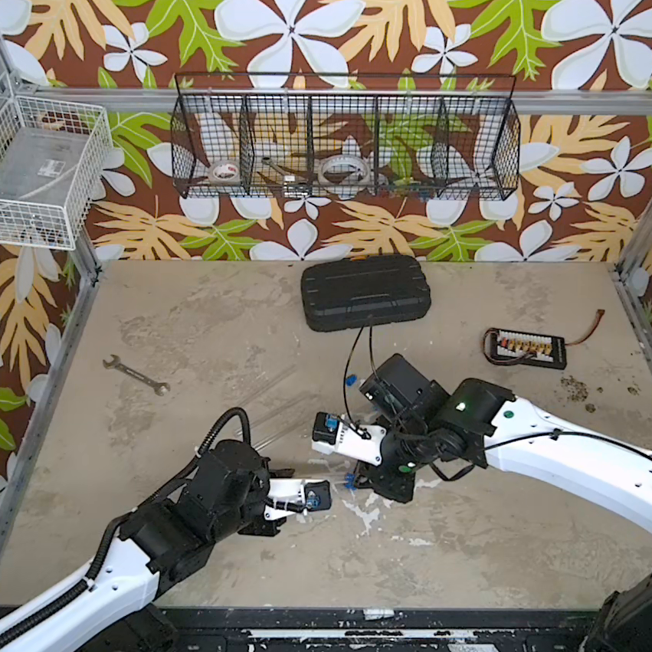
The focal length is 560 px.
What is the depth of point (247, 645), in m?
0.774
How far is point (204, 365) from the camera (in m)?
1.070
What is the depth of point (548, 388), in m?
1.038
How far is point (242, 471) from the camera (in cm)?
62.0
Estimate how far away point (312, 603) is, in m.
0.816
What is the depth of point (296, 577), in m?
0.836
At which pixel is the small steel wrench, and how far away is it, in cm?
(115, 362), 107.4 cm
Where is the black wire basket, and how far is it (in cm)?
(275, 136), 101.8 cm
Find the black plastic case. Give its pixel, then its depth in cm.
(355, 291), 110.2 cm
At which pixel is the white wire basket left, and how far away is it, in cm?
(26, 167), 87.0 cm
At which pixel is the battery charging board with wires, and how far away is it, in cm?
(502, 345), 107.9 cm
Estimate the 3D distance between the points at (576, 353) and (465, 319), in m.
0.219
